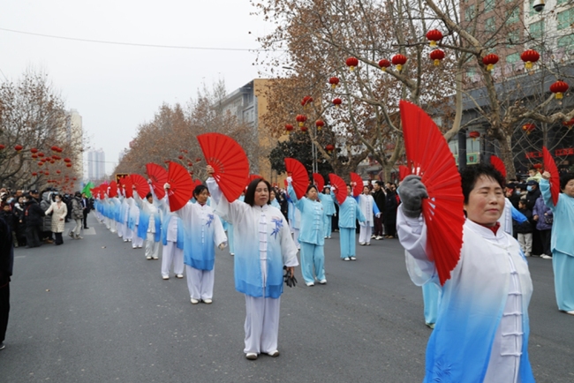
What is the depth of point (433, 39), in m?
9.488
